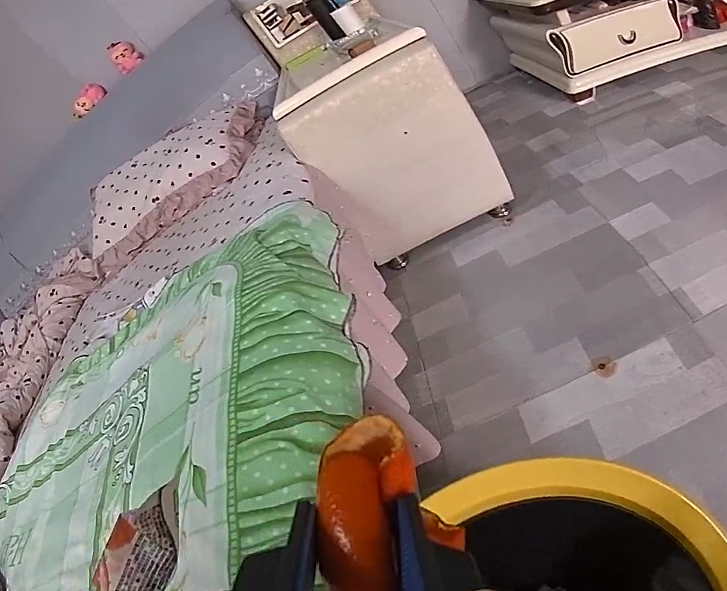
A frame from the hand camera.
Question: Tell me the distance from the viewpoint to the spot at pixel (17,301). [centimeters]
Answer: Approximately 215.0 centimeters.

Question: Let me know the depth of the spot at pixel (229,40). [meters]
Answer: Approximately 1.753 meters.

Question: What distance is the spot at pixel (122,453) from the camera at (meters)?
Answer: Approximately 0.637 meters.

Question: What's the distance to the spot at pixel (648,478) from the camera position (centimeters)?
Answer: Approximately 22.0 centimeters.

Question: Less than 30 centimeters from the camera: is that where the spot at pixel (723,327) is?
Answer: No.

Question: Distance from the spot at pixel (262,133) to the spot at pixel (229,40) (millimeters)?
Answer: Approximately 515 millimeters.

